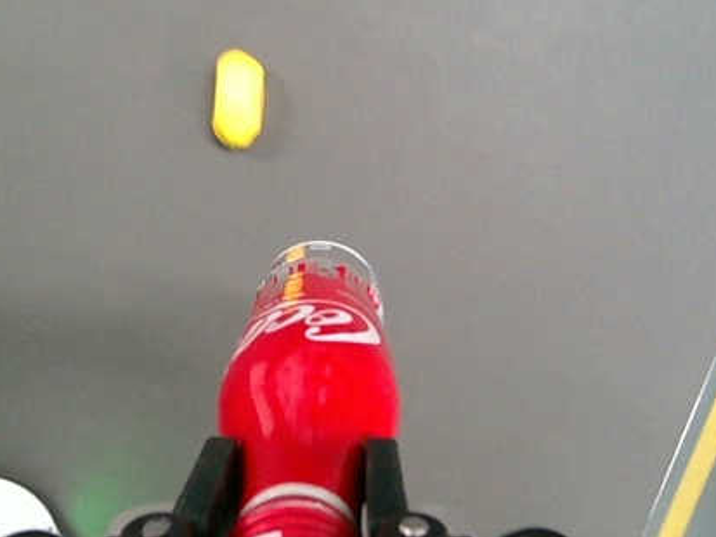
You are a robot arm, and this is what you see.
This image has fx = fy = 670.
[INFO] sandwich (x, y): no sandwich visible
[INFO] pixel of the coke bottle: (307, 376)
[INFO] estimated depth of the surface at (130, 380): 66.3 cm
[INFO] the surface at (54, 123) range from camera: 60.2 cm
